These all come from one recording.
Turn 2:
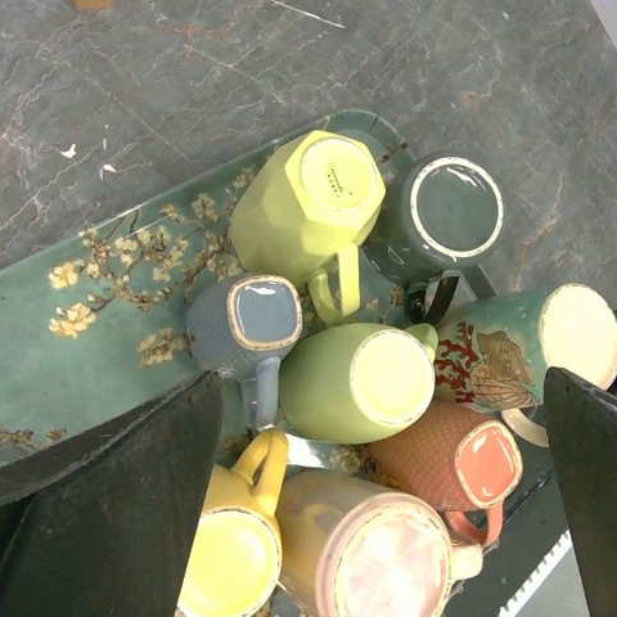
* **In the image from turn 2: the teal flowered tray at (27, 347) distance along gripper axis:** 11.5 cm.
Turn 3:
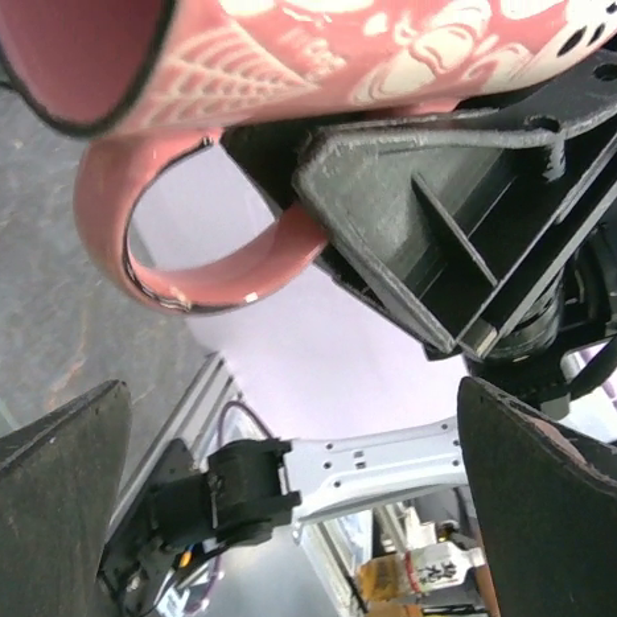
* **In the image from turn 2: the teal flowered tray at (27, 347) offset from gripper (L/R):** Left: 21.5 cm.
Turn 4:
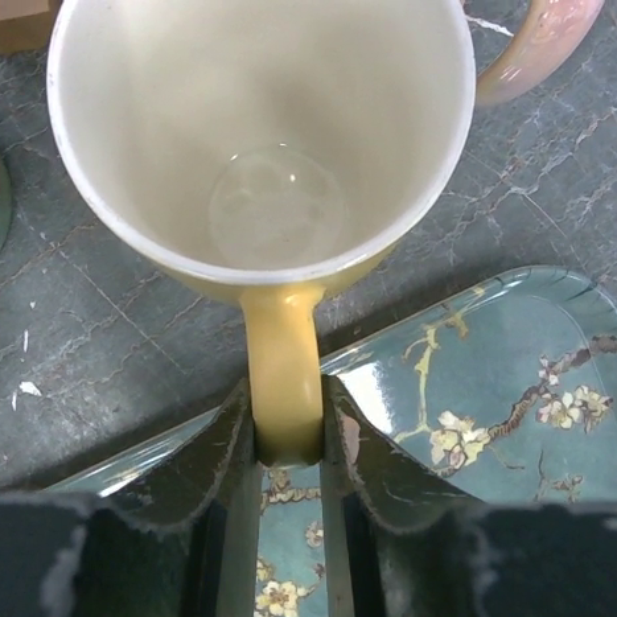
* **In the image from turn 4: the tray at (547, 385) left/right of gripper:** Right.
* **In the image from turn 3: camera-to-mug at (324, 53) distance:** 7.2 cm.
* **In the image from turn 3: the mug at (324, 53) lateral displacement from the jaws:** Right: 0.5 cm.
